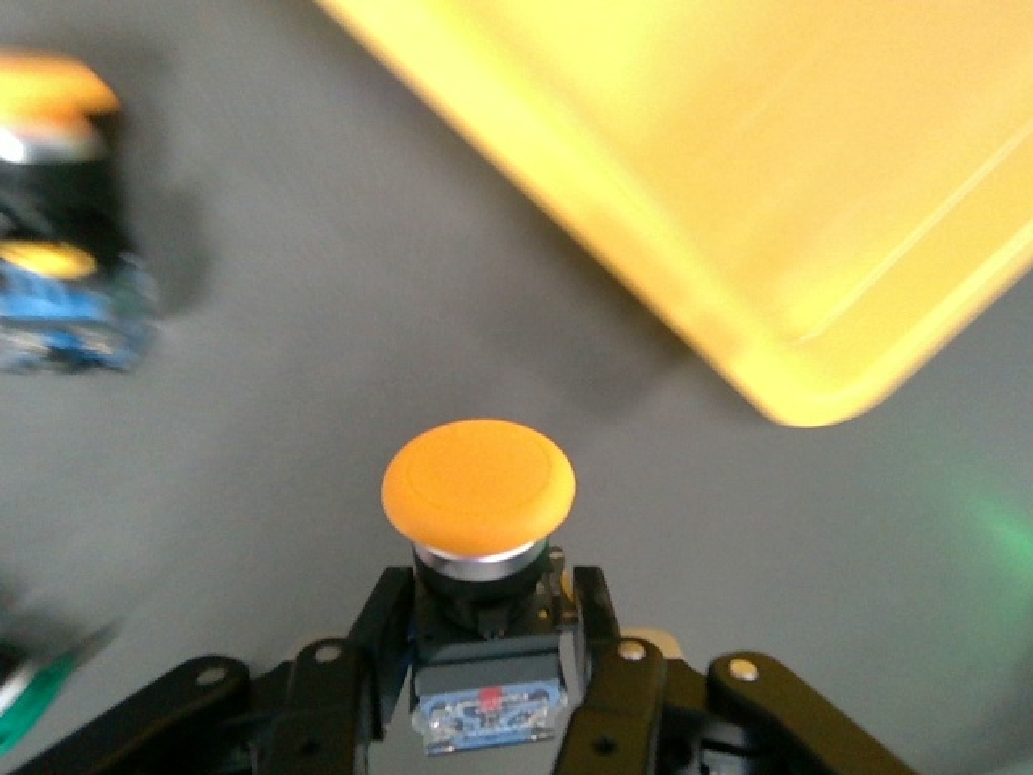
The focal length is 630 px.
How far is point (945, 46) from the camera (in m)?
0.22
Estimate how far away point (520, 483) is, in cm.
12.7
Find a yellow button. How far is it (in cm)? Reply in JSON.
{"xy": [478, 488], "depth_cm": 12.6}
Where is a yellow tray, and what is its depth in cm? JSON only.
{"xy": [801, 176], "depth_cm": 22.7}
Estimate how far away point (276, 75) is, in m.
0.18
